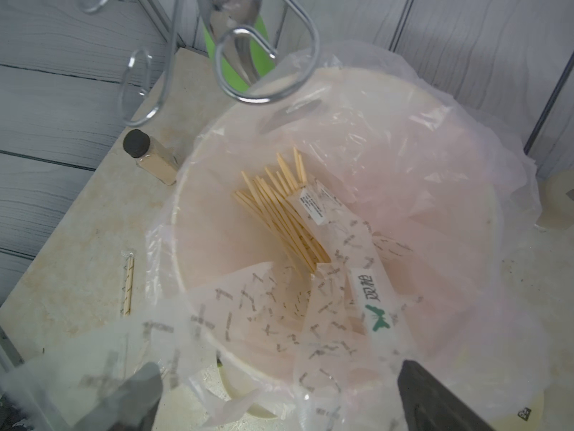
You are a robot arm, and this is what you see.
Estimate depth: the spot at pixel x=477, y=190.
It's about 5 in away.

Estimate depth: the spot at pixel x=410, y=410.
It's about 3 in away.

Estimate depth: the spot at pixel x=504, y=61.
It's about 11 in away.

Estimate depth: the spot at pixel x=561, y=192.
It's about 9 in away.

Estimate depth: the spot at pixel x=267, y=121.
It's about 7 in away.

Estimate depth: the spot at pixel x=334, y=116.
It's about 7 in away.

